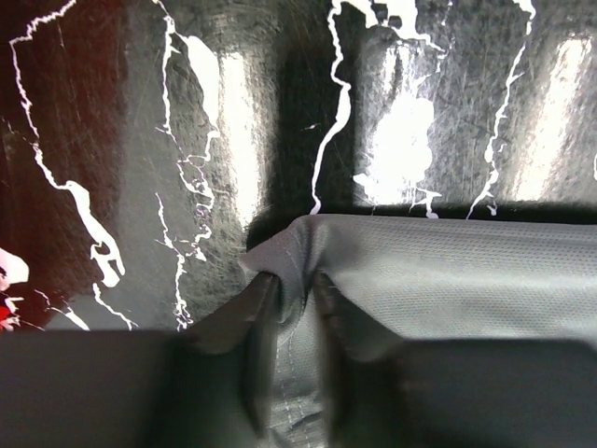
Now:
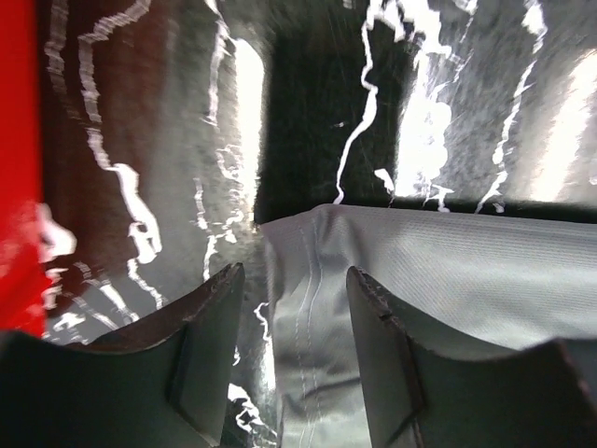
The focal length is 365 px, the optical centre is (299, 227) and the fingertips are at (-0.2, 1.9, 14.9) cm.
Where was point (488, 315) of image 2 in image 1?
[485, 324]
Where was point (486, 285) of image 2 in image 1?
[482, 293]
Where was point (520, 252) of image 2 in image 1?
[515, 261]
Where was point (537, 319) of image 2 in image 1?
[538, 327]
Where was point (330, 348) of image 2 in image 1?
[315, 371]
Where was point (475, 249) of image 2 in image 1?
[466, 260]
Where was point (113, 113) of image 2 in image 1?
[58, 126]
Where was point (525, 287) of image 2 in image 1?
[523, 293]
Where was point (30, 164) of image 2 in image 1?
out of view
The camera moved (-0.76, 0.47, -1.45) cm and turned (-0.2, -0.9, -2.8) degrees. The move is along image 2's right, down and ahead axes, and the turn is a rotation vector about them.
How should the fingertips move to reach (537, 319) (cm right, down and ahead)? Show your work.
Match in image 1: (538, 327)
Lens distortion: small
Without the rotation = (538, 327) rotated by (0.2, 0.9, 2.8) degrees = (541, 338)
Disparity in y = 338 - 319 = 19 px
Pixels from centre = 338 - 227 = 111 px
Depth = (focal length * move down - pixels from centre * move ahead) / disparity = (365 * 0.47 - 111 * (-1.45)) / 19 = (171.55 - (-160.95)) / 19 = 332.5 / 19 = 17.5 cm
Right of the camera: about 11.6 cm
Down from the camera: about 4.5 cm
Offset = (right, down, depth) - fingertips = (11.6, 4.5, 17.5) - (-0.2, 1.9, 14.9) = (11.8, 2.6, 2.6) cm
Between the fingers? no
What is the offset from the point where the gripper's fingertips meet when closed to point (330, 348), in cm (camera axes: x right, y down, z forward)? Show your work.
Match in image 1: (315, 371)
Lens distortion: small
Without the rotation = (315, 371) rotated by (0.2, 0.9, 2.8) degrees = (314, 370)
Disparity in y = 370 - 348 = 22 px
Pixels from centre = 370 - 227 = 143 px
Depth = (focal length * move down - pixels from centre * move ahead) / disparity = (365 * 0.47 - 143 * (-1.45)) / 22 = (171.55 - (-207.35)) / 22 = 378.9 / 22 = 17.2 cm
Right of the camera = (x - centre x) * depth / focal length = (330 - 299) * 17.2 / 365 = 1.5 cm
Down from the camera = (y - centre y) * depth / focal length = (348 - 227) * 17.2 / 365 = 5.7 cm
Offset = (right, down, depth) - fingertips = (1.5, 5.7, 17.2) - (-0.2, 1.9, 14.9) = (1.7, 3.8, 2.3) cm
Between the fingers? no
